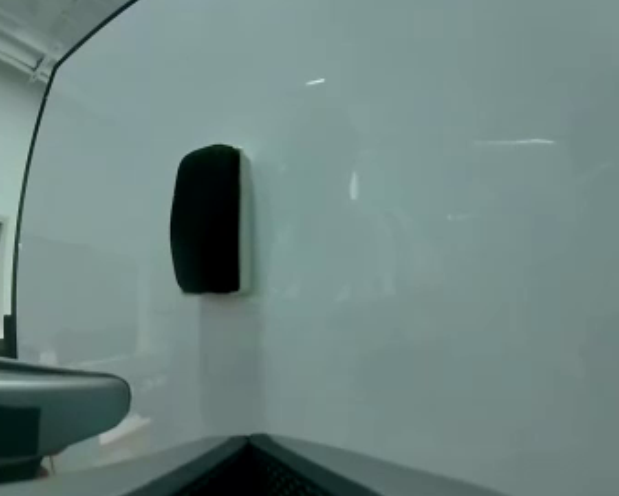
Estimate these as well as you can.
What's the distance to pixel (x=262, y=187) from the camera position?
0.213 m or so.
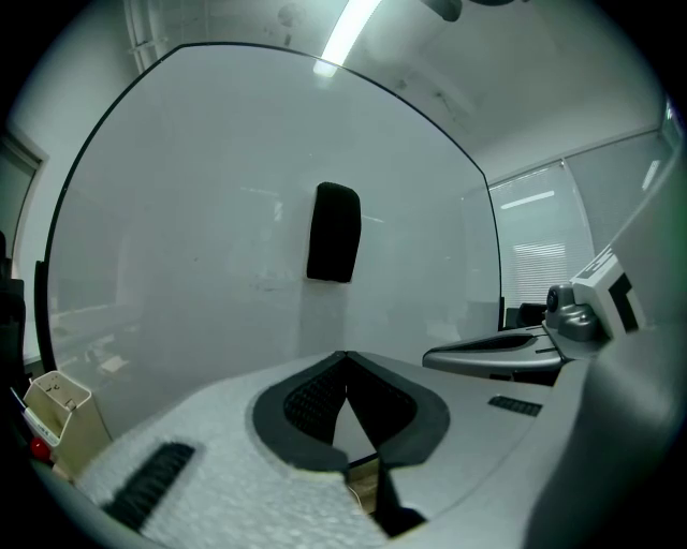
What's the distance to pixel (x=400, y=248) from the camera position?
0.247 m or so.
